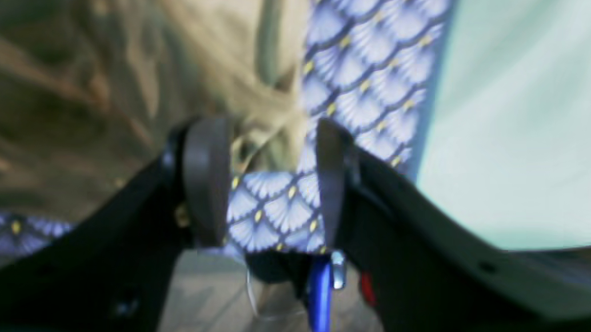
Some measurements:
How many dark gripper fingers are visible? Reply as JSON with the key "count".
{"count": 2}
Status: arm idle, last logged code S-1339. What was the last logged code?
The last logged code was S-1339.
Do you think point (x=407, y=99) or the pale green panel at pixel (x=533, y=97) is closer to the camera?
point (x=407, y=99)
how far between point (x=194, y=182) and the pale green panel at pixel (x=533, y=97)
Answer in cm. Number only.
27.5
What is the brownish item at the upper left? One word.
Cloth
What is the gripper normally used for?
Grasping and holding objects
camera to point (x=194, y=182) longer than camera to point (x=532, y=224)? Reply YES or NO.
NO
